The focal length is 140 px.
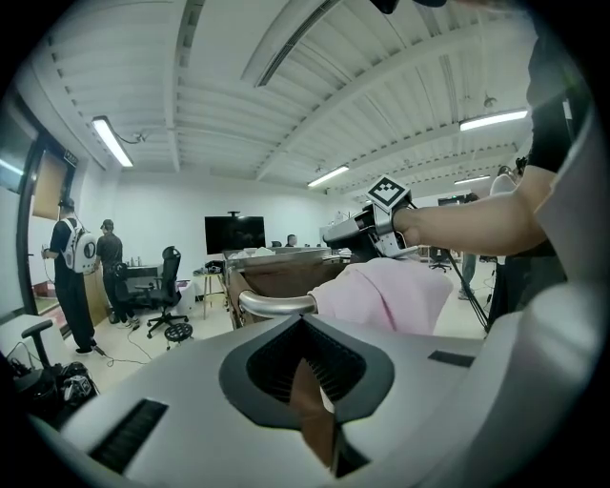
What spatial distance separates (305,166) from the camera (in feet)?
10.648

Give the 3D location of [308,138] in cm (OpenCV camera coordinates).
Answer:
(12.1, -182.0, 224.3)

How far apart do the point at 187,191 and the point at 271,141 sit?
196.8cm

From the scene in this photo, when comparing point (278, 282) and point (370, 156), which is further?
point (370, 156)

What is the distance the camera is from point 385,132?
1.970 metres

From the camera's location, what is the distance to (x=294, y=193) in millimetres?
4116

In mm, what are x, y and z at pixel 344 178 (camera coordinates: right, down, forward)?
(1312, -1900, 4093)

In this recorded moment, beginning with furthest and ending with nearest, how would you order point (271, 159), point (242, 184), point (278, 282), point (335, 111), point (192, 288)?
point (242, 184)
point (271, 159)
point (192, 288)
point (335, 111)
point (278, 282)

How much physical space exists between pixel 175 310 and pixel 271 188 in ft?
10.976

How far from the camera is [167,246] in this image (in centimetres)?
217.9

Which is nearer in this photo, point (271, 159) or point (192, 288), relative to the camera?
point (192, 288)

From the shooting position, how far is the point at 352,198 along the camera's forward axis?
5.709m

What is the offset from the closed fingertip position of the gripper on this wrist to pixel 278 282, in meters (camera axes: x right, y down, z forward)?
(-0.075, 0.069, 0.299)

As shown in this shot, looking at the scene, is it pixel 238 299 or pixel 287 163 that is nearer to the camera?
pixel 238 299

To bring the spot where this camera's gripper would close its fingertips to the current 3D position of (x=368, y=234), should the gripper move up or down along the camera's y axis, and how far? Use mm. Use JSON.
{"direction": "up", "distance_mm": 65}

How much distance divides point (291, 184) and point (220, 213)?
2.158 meters

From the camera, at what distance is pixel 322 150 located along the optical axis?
262.1 centimetres

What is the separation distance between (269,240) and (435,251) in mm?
4395

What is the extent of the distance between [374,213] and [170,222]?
3356mm

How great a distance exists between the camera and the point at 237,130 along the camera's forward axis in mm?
1836

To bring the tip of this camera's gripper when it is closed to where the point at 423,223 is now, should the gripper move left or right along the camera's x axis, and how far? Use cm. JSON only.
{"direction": "right", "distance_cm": 20.7}

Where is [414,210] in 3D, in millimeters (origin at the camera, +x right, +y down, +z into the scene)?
(204, -56, 219)

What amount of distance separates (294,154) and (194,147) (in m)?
1.934

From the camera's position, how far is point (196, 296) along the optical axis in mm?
2398

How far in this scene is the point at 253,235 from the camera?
2932mm

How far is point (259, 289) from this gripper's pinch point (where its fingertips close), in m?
0.307

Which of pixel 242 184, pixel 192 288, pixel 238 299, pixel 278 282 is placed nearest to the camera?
pixel 238 299
